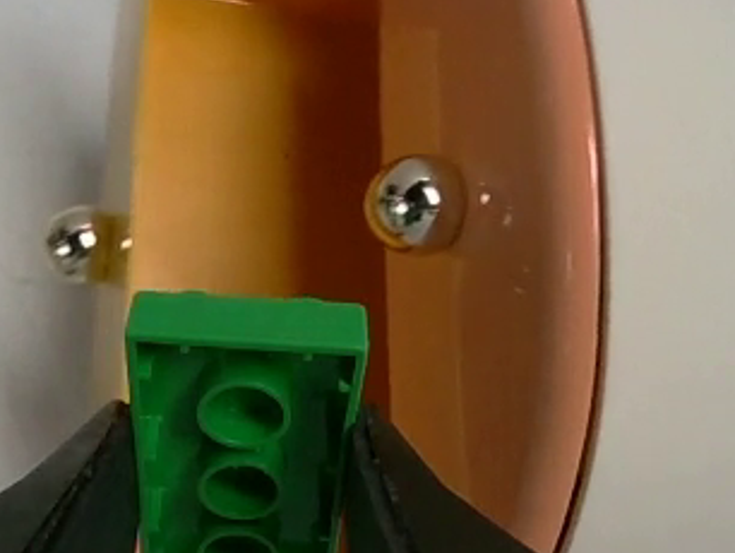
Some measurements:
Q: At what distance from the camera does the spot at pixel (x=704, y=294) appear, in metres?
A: 0.187 m.
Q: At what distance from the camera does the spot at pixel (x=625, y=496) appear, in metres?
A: 0.184 m.
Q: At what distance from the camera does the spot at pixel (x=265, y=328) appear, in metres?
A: 0.126 m.
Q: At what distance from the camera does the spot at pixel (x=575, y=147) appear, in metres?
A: 0.184 m.
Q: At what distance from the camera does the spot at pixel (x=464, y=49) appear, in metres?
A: 0.218 m.
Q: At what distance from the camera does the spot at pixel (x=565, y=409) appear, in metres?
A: 0.180 m.
